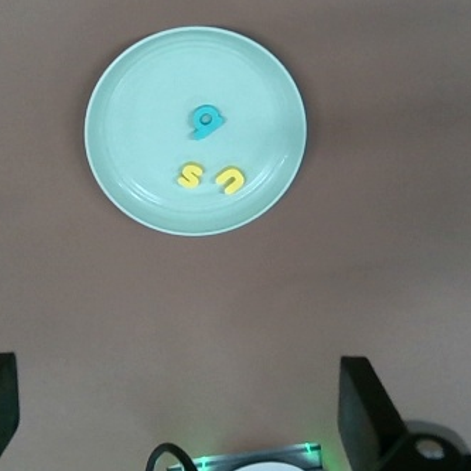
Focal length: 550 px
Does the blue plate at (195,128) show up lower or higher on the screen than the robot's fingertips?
higher
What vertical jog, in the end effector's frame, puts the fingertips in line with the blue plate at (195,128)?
up by 5.7 cm
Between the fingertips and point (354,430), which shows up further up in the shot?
the fingertips
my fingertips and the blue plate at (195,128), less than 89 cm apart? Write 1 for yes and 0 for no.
1
